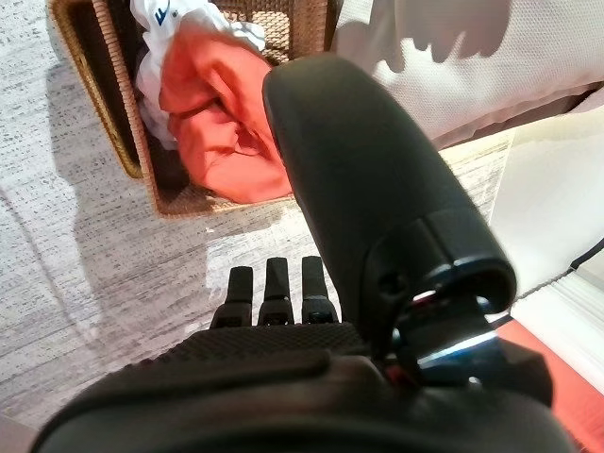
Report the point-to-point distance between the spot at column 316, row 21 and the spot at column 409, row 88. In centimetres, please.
18.4

